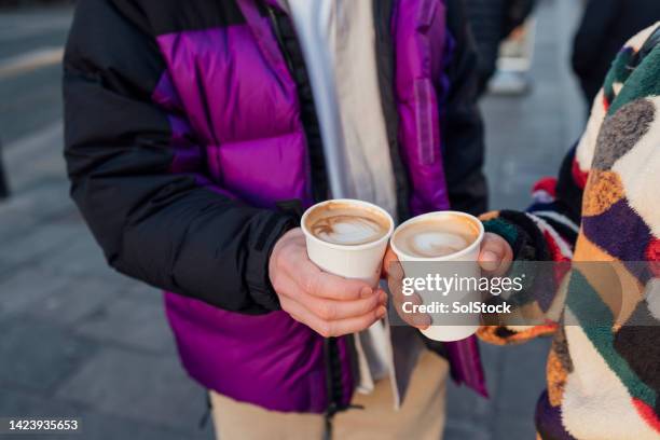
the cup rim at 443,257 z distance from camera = 29.5 inches
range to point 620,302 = 29.5 inches
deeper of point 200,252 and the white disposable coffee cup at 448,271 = Point 200,252
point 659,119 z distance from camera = 28.4 inches
